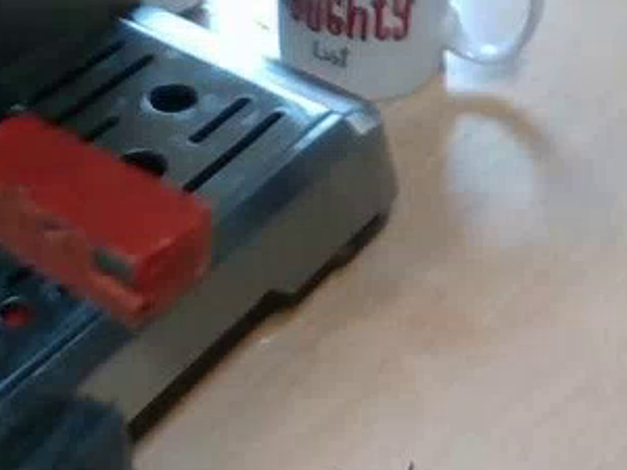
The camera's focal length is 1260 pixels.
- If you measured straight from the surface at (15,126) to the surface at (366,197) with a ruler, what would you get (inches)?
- 10.0in
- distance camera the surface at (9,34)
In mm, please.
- 487mm
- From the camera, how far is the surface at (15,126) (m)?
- 0.246m
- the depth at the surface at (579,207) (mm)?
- 521mm
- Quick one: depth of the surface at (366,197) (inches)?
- 19.2in
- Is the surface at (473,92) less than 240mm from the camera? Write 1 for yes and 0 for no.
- 0
